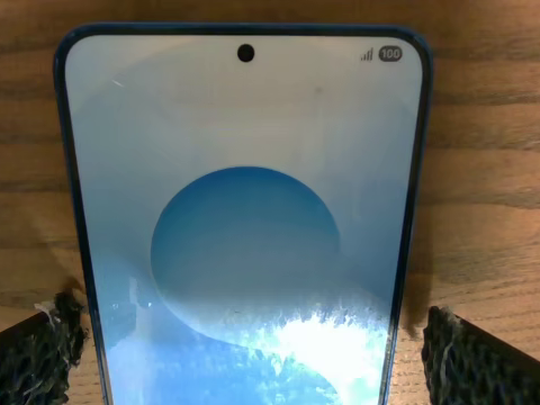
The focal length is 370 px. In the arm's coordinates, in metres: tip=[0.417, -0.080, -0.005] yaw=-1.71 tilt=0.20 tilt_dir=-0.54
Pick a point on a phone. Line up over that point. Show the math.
Phone: pixel (244, 125)
Spot straight below the gripper: (252, 332)
Gap right in the picture ≈ -0.002 m
Gap up in the picture ≈ 0.053 m
Picture right, in the arm's axes = (cos(yaw), sin(yaw)) = (cos(-1.71), sin(-1.71)) = (-0.139, -0.990)
Picture up, in the arm's axes = (-sin(yaw), cos(yaw)) = (0.990, -0.139)
Move = gap right * picture right + gap up * picture up = -0.002 * (-0.139, -0.990) + 0.053 * (0.990, -0.139) = (0.053, -0.005) m
Goal = tip + move = (0.417, -0.080) + (0.053, -0.005) = (0.470, -0.085) m
Length of the move = sqrt(0.053^2 + (-0.005)^2) = 0.053 m
Lined up before moving (within 0.02 m)? 0.053 >= 0.02, so no
